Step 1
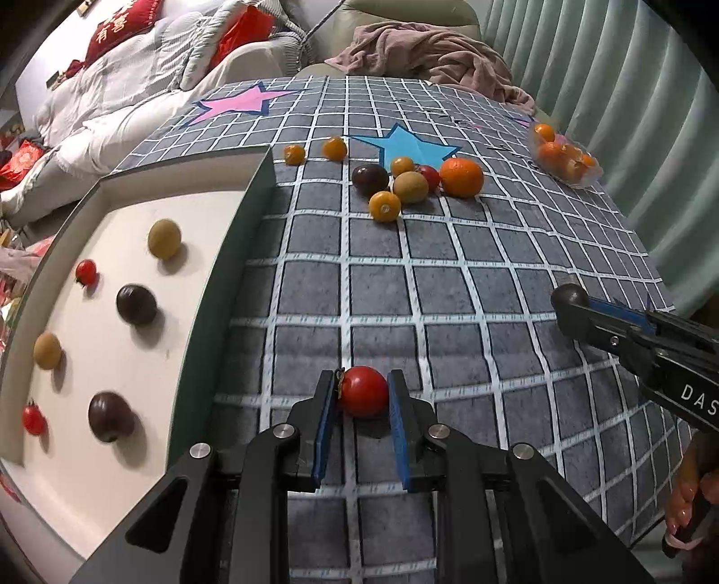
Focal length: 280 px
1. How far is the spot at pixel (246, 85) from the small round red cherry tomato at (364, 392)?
63.8cm
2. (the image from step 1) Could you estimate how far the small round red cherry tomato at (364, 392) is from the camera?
11.0cm
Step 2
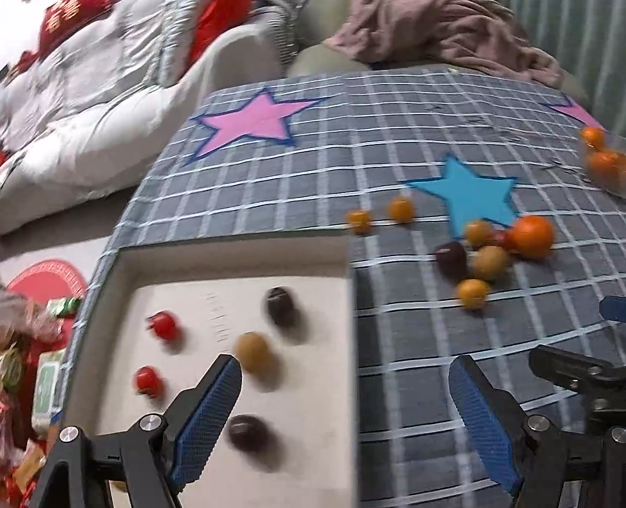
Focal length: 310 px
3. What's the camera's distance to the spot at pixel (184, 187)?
35.0cm
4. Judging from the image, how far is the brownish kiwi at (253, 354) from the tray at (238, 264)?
8.7cm
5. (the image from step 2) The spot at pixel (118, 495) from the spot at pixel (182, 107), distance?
100.7cm
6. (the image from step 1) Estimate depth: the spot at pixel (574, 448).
11.4cm
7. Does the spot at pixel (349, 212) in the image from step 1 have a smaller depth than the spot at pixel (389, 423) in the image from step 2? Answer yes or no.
no
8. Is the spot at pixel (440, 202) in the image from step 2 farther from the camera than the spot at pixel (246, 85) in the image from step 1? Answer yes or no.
no
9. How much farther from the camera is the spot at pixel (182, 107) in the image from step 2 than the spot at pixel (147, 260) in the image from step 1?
71.6cm
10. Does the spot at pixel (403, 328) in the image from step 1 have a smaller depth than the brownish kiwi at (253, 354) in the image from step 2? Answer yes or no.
yes
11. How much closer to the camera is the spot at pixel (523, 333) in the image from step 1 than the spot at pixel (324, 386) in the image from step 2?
3.1cm
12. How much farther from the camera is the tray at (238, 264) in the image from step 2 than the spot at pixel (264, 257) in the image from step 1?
8.3cm
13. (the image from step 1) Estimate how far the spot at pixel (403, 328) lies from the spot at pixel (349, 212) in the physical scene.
9.7cm
